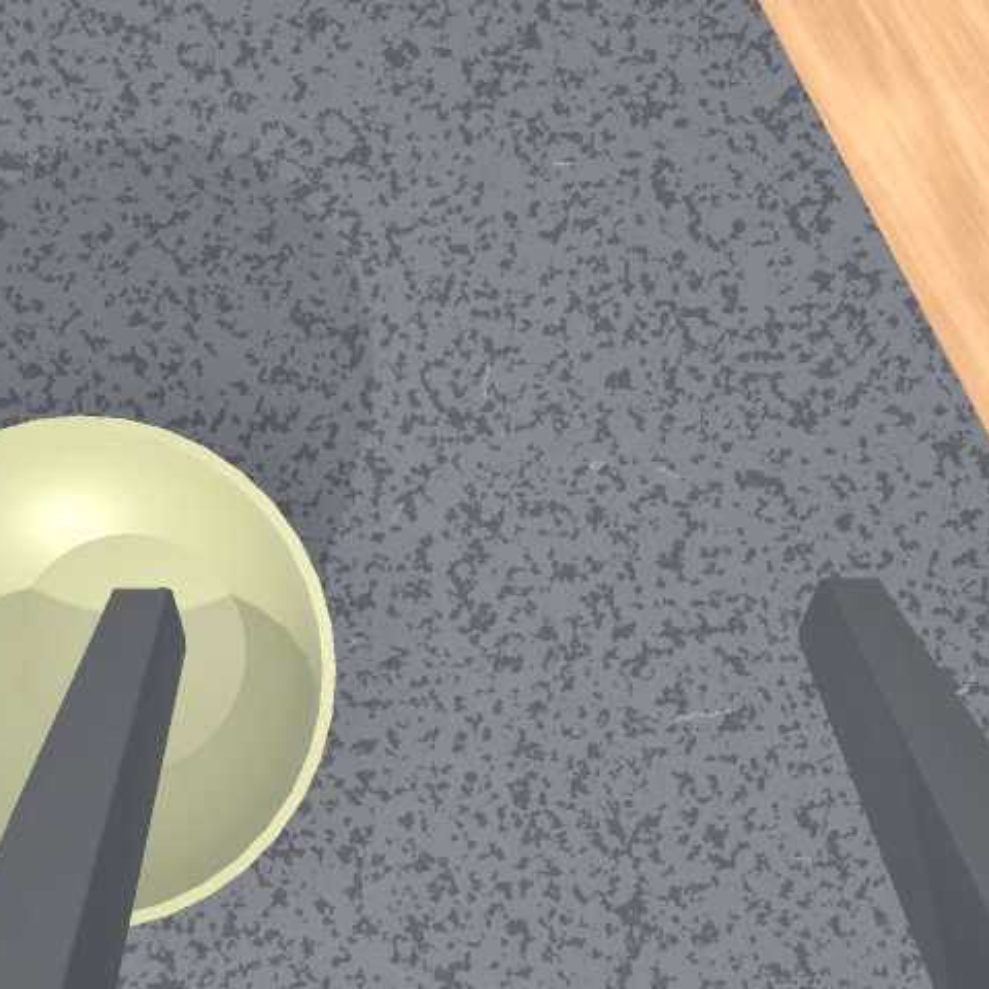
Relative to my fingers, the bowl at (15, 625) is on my left.
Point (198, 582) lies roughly 15.3 centimetres from the fingertips.
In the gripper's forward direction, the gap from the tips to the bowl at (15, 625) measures 8.9 centimetres.
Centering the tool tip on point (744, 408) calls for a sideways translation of 8.0 centimetres right.
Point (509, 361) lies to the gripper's right.
